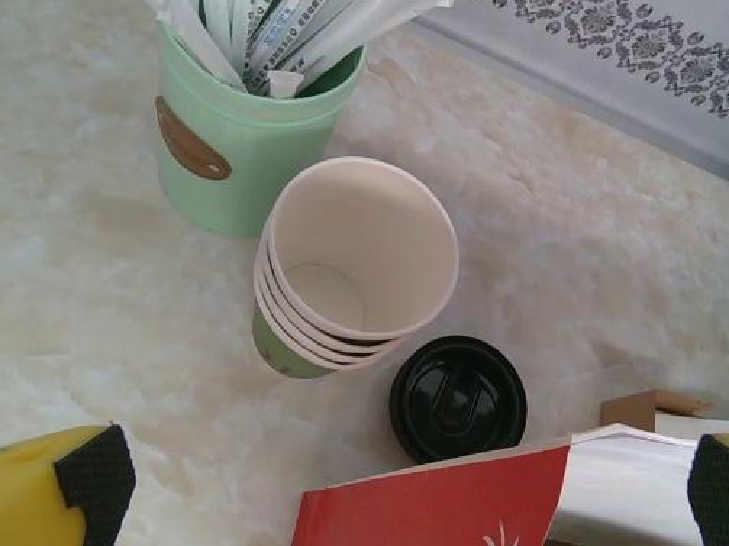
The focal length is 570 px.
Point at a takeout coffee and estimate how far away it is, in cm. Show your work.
Location: (458, 399)
Edges: (389, 409), (522, 383)
Size in pixels = sqrt((522 - 389)^2 + (409 - 383)^2) = 136 px
True size: about 9.3 cm
Depth = focal length * true size / size in pixels = 570 * 9.3 / 136 = 39.0 cm
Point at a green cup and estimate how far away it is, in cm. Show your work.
Location: (235, 145)
Edges: (156, 128), (326, 144)
Size in pixels = sqrt((326 - 156)^2 + (144 - 128)^2) = 171 px
True size: about 9.8 cm
Depth = focal length * true size / size in pixels = 570 * 9.8 / 171 = 32.7 cm
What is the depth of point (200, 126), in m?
0.292
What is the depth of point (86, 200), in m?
0.370
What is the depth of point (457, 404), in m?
0.384
